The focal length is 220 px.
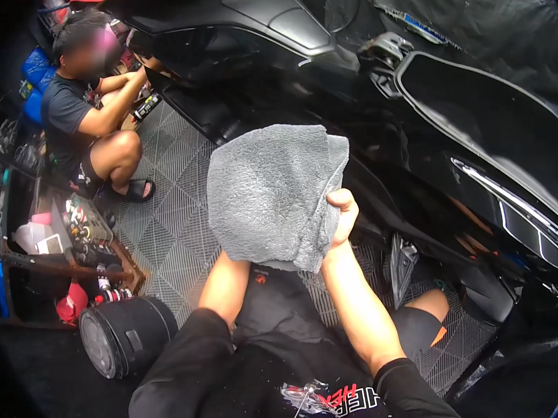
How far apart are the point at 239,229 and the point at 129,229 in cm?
101.5

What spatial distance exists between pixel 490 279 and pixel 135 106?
198.2 centimetres

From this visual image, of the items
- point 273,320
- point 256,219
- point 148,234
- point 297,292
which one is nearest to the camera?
point 256,219

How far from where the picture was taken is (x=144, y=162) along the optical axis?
1049 mm

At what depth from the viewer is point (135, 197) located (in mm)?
964

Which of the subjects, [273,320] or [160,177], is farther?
[160,177]

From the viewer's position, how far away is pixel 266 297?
1.610 feet

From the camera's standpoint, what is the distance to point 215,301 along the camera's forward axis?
36.6 centimetres

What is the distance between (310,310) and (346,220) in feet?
1.158

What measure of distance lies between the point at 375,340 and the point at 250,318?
0.297m

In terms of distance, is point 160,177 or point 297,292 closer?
point 297,292

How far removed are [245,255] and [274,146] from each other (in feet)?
0.538

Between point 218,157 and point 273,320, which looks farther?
point 273,320

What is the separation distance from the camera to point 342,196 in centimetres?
26.2

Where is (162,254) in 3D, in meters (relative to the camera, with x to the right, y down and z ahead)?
(-0.562, 0.215, 0.898)

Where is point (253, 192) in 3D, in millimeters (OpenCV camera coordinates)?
(-34, -21, 284)

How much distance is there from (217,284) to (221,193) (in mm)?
193

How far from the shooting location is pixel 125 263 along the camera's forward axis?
0.849 metres

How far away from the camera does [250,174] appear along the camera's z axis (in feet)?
0.917

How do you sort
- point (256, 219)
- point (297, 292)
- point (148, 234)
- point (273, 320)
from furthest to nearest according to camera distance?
point (148, 234) → point (297, 292) → point (273, 320) → point (256, 219)

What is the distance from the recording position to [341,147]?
0.282 meters

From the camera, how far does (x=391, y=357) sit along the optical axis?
0.269m

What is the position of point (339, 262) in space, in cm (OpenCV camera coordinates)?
(9.2, 8.4, 31.5)
